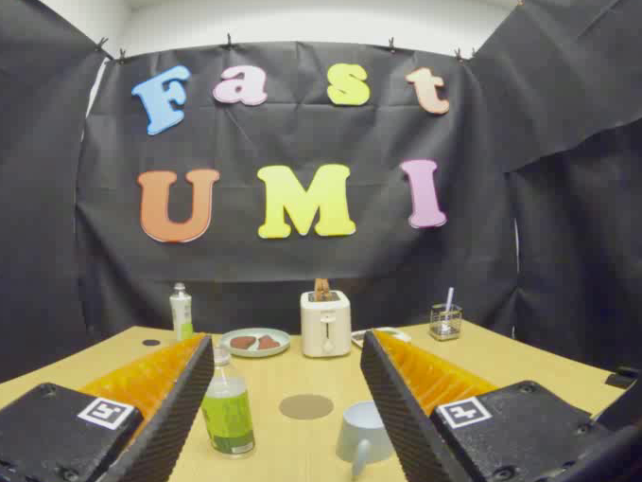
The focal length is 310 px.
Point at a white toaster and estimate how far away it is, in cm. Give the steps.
Location: (325, 324)
Edges: (300, 324), (350, 322)
Size in pixels = sqrt((350 - 300)^2 + (324 - 322)^2) = 50 px
Real size: about 12.0 cm
Depth = focal length * real size / size in pixels = 310 * 12.0 / 50 = 74.4 cm
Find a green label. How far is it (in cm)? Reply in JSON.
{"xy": [228, 404], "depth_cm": 25.2}
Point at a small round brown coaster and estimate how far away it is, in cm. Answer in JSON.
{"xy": [306, 406], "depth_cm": 42.8}
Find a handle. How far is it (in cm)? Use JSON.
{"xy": [364, 436], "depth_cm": 25.0}
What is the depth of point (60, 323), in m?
0.726
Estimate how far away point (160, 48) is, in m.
1.220
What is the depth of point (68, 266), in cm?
83.7
